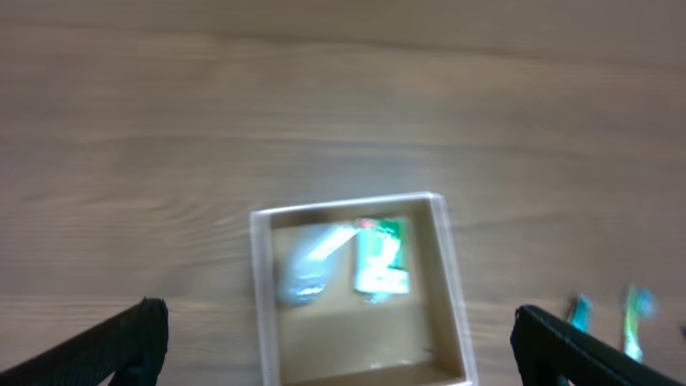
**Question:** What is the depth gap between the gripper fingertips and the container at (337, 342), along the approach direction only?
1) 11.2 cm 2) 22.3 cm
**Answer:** 2)

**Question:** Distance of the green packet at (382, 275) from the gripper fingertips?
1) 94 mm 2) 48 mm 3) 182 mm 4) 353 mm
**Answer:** 4)

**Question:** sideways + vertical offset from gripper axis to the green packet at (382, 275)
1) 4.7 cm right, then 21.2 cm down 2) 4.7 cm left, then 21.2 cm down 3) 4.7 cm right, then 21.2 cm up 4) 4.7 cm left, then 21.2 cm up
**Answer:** 1)

